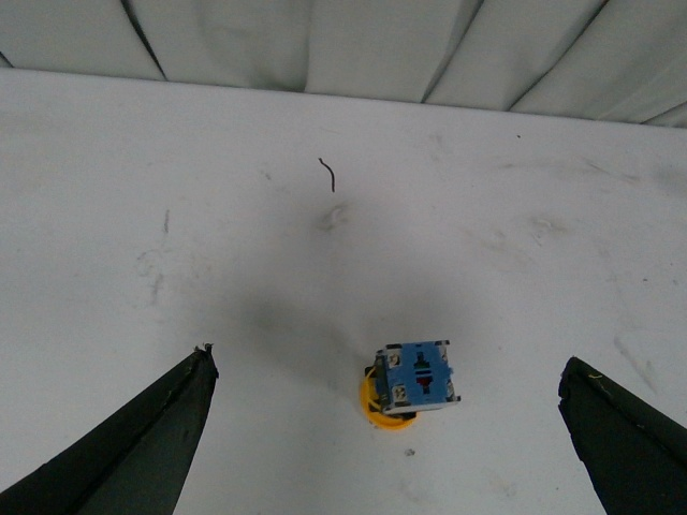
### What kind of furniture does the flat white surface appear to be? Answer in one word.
Table

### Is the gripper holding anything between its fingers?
No, it isn't holding anything.

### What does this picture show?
A small blue electrical part with a round yellow piece under it sits on a scuffed white surface, with two dark gripper fingers at the lower edges and pale folded fabric behind.

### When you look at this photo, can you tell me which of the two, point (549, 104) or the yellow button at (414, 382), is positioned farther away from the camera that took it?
Point (549, 104)

